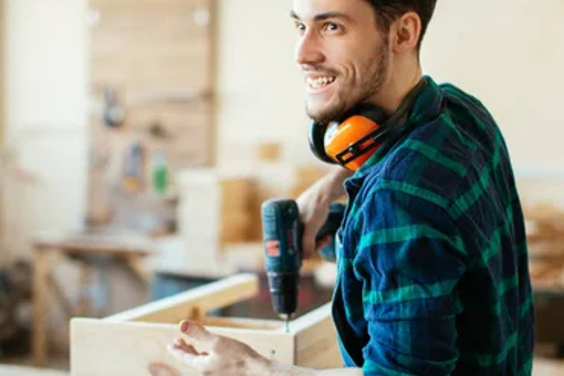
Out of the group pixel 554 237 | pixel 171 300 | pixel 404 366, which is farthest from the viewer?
pixel 554 237

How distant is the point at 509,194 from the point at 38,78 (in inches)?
198

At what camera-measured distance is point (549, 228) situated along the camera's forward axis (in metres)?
4.76

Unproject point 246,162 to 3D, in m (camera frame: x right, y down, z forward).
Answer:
(-0.18, -0.13, 5.26)

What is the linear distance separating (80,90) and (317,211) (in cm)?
443

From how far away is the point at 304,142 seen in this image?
550 cm

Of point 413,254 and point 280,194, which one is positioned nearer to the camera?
point 413,254

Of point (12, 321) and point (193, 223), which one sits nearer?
point (193, 223)

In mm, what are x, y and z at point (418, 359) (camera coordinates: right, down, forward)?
(162, 205, 1223)

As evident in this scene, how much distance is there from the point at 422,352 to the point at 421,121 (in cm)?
33

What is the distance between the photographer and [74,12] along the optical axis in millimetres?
6044

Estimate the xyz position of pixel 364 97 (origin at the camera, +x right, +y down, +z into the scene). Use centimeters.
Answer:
(11, -12, 140)

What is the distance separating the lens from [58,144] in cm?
616

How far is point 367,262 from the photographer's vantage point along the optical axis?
4.17 feet

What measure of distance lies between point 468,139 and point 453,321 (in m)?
0.29

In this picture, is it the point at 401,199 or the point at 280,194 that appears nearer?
the point at 401,199

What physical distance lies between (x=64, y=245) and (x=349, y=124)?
4386 mm

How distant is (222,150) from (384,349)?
452cm

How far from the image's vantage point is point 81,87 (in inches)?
239

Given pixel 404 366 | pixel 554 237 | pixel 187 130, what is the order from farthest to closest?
pixel 187 130, pixel 554 237, pixel 404 366

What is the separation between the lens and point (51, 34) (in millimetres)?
6132

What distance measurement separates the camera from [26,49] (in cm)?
622

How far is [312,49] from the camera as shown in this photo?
1387 millimetres
